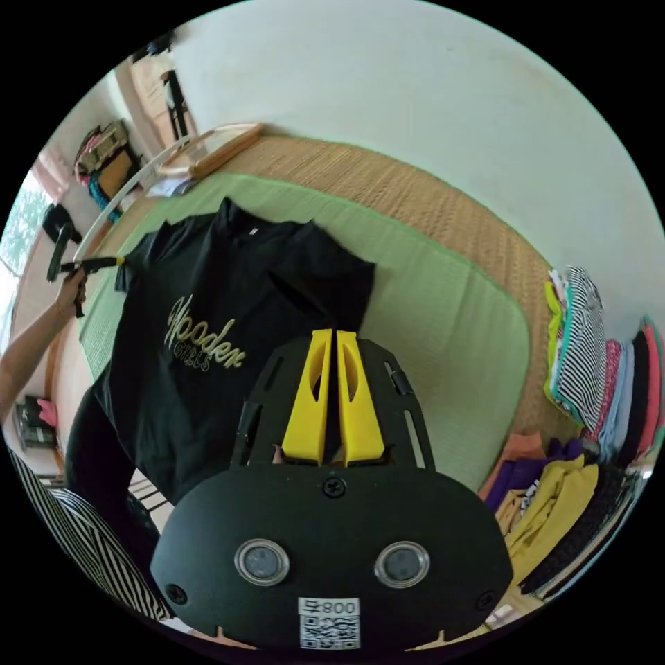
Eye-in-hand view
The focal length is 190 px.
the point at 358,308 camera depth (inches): 16.5
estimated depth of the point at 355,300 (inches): 16.4
